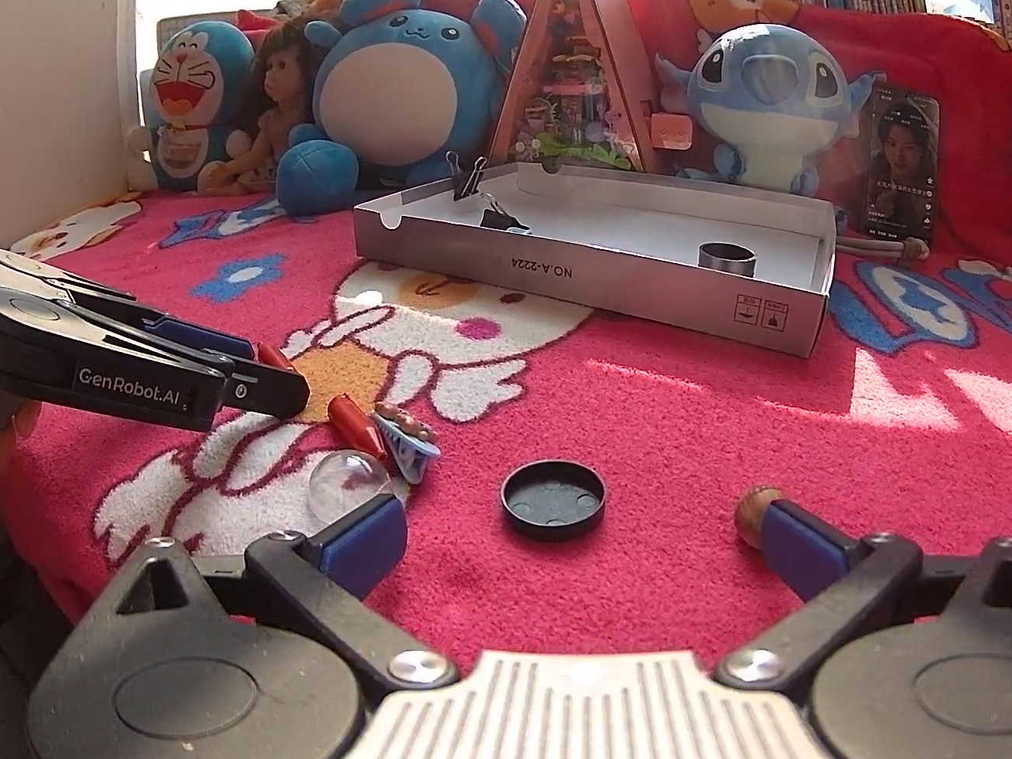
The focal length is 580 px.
<question>Which is the more faraway one, the black round lid or the phone?
A) the black round lid
B) the phone</question>
<answer>B</answer>
<question>I'm about to grab the black round lid. How wide is it?
A) 0.03m
B) 0.02m</question>
<answer>A</answer>
<question>Work out how far the phone @ (901, 159) is from the black round lid @ (553, 497).
A) 0.49m
B) 0.30m</question>
<answer>A</answer>
